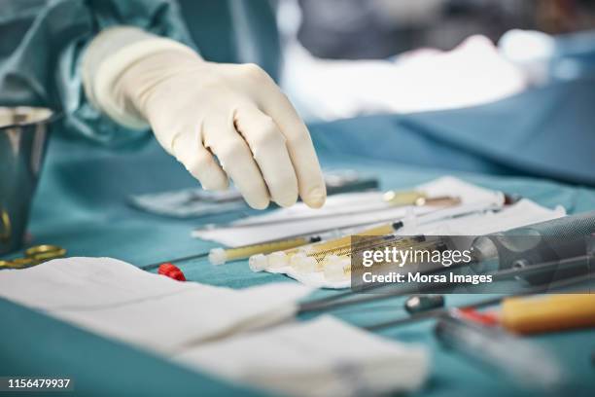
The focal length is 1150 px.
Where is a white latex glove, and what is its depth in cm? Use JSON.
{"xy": [210, 117], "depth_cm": 86.8}
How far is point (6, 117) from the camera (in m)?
0.972
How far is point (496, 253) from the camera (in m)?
0.756
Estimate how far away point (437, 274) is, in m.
0.762
